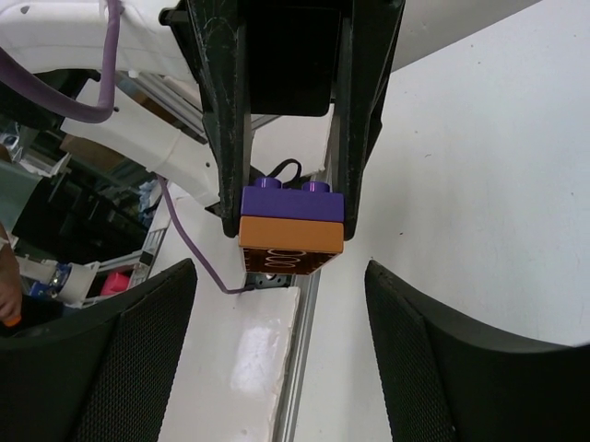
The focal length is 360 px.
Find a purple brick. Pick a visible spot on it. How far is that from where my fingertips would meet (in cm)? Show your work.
Where the fingertips would meet: pixel (279, 266), depth ≈ 14.9 cm
Purple brick: pixel (314, 204), depth ≈ 11.2 cm
Ahead = object depth - fingertip depth = 11.2 - 14.9 = -3.7 cm
Right of the fingertips ≈ 1.2 cm
Down from the fingertips ≈ -2.3 cm
Distance = √(ahead² + right² + down²) = √((-3.7)² + 1.2² + (-2.3)²) = 4.5 cm
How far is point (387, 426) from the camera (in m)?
0.355
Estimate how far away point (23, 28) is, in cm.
27.9
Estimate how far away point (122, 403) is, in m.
0.087
